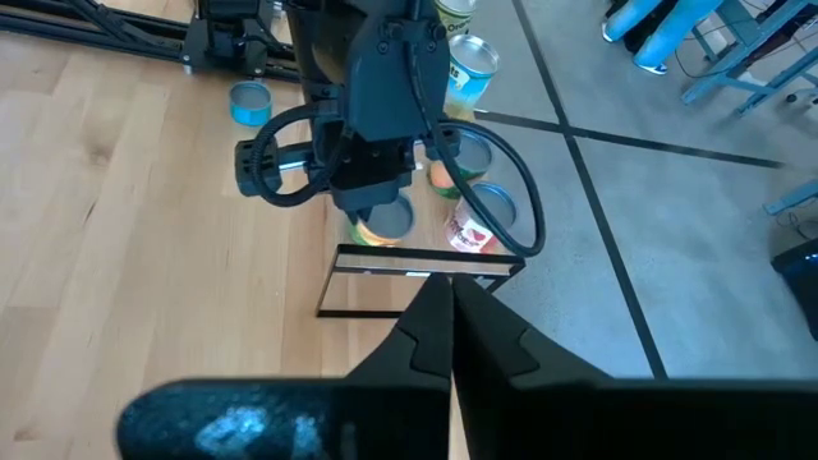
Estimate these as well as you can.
After mirroring the image left-to-right, is the blue can located at (251, 97) on the right or left side?
(a) right
(b) left
=> a
Asked which side of the green can located at (476, 157) the blue can located at (251, 97) is on, which answer would be the truth, right or left?
(a) right
(b) left
=> b
